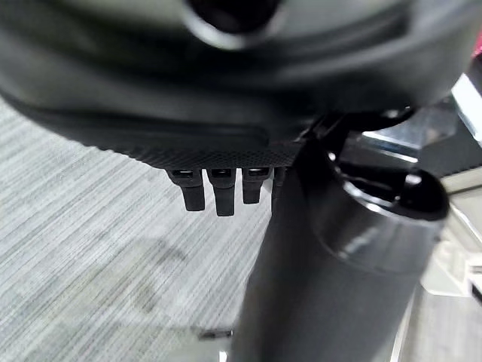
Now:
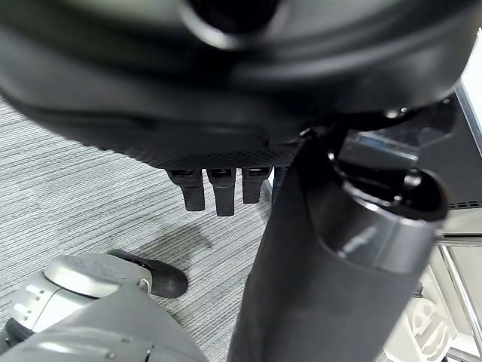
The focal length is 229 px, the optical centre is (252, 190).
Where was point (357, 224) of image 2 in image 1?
on the gripper
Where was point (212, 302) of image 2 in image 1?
hidden
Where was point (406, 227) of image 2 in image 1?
moved
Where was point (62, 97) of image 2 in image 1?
on the gripper
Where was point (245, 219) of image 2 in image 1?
hidden
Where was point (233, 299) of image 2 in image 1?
hidden
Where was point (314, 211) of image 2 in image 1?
on the gripper
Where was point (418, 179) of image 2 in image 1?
on the gripper
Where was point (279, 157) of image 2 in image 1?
on the gripper
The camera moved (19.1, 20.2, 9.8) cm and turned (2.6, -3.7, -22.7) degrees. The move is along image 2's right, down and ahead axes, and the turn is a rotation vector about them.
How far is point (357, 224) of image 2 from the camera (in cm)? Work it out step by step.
Match in image 1: it moves with the camera, so can't triangulate
Depth by eye ≈ 6.4 cm
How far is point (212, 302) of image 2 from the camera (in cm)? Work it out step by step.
Match in image 1: hidden, so can't triangulate
Depth by eye ≈ 62.0 cm
